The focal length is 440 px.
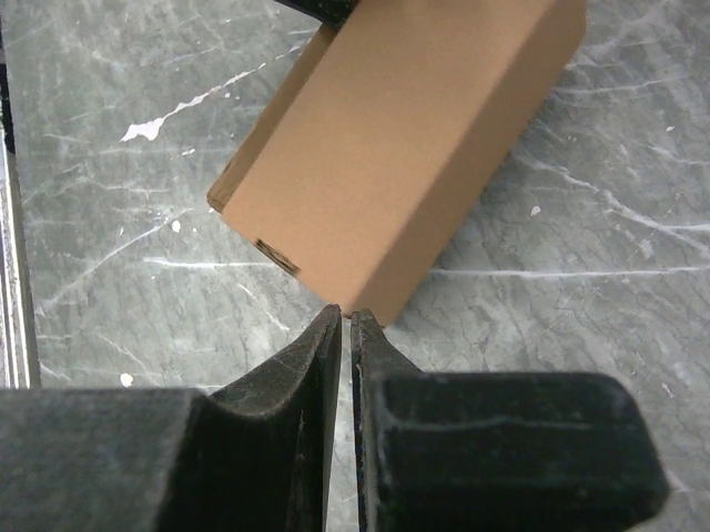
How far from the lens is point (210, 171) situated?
292mm

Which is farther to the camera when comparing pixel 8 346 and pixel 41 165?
pixel 41 165

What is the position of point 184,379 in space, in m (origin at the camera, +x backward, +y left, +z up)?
(-0.272, 0.112, -0.073)

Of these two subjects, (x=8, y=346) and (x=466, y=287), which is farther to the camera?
(x=8, y=346)

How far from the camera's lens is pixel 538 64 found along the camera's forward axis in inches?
7.67

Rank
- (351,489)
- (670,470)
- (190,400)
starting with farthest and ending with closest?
(351,489), (670,470), (190,400)

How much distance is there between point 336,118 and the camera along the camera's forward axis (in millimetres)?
205

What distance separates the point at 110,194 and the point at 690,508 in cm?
38.5

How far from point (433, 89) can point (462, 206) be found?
54 millimetres

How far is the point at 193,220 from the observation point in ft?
0.95

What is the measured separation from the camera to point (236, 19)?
0.31 meters

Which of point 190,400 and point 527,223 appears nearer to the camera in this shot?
point 190,400

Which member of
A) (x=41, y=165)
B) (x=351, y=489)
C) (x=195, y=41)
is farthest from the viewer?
(x=41, y=165)

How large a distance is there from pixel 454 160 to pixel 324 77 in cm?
7.9

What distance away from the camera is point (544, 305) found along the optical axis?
0.22 meters

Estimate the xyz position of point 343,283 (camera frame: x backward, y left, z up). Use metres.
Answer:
(-0.185, 0.008, -0.009)

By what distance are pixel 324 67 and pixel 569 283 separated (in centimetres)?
16.2

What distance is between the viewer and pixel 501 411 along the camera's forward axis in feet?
0.13

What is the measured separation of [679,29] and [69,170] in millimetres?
406

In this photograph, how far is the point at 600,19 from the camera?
0.768 feet

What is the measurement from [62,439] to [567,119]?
25.3 centimetres

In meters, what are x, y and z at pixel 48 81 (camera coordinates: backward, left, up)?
(-0.355, 0.259, 0.149)

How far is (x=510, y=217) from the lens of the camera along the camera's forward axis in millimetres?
231
